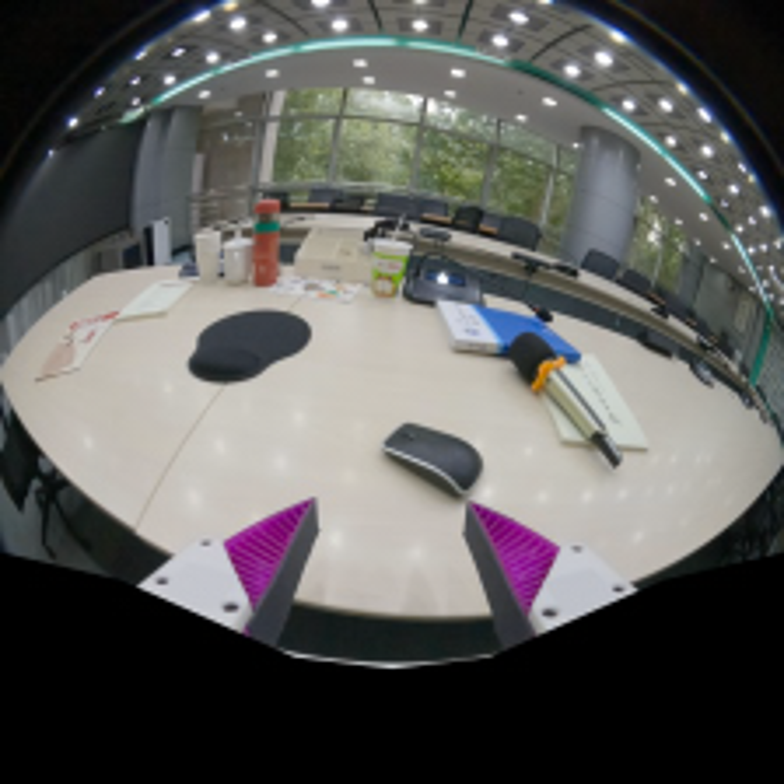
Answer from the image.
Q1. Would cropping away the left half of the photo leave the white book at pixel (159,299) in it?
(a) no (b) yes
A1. a

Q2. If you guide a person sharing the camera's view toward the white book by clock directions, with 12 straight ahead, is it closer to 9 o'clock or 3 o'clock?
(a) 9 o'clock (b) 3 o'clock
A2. a

